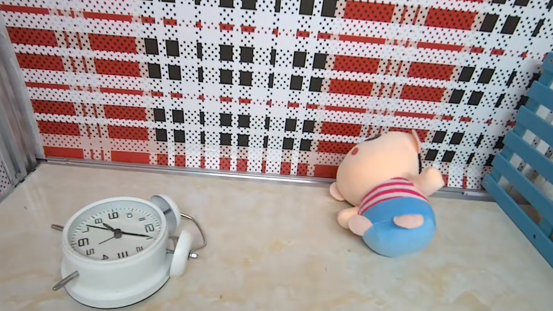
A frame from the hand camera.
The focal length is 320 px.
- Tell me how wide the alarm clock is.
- 11.7 cm
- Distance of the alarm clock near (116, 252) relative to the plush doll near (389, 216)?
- 29.6 cm
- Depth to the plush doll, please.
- 37.1 cm
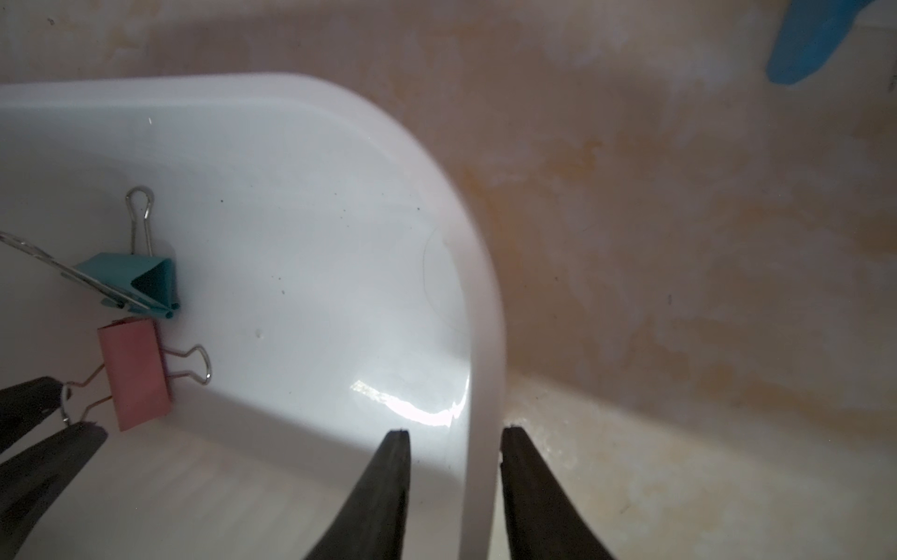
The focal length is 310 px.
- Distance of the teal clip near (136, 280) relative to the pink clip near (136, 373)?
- 4.9 cm
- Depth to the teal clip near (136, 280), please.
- 16.0 cm
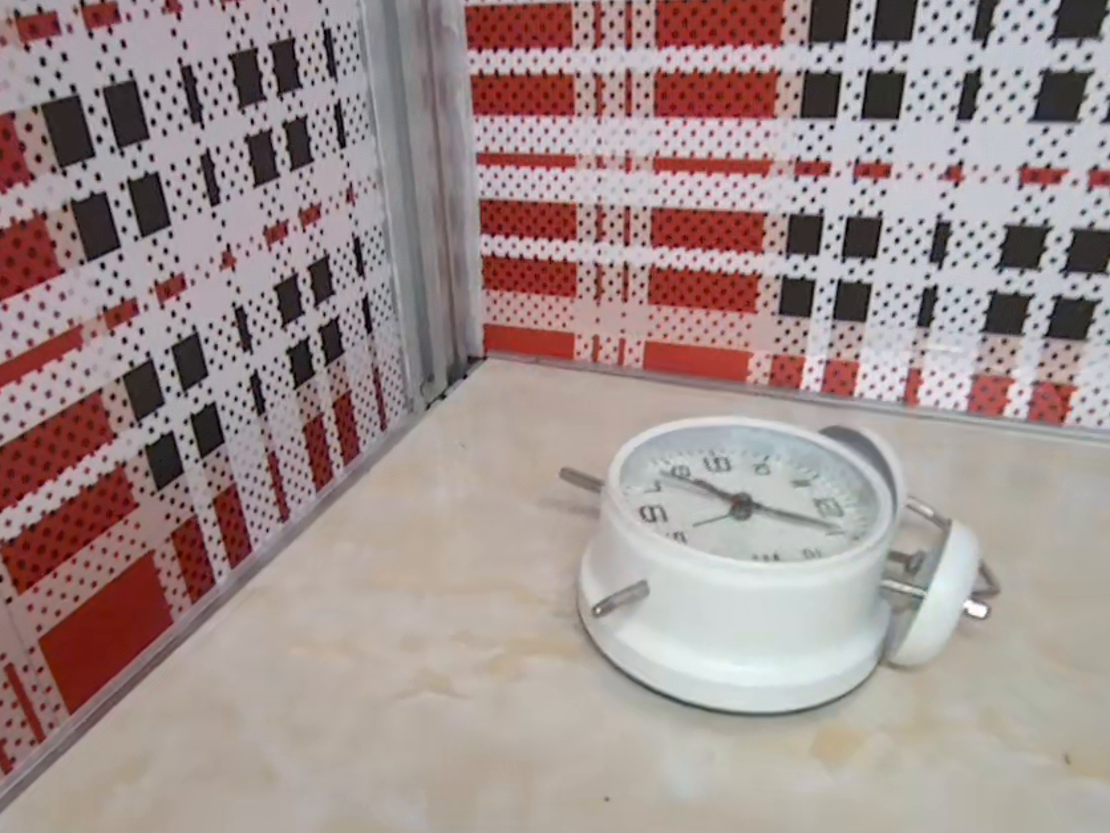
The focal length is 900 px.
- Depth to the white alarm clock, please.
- 30.7 cm
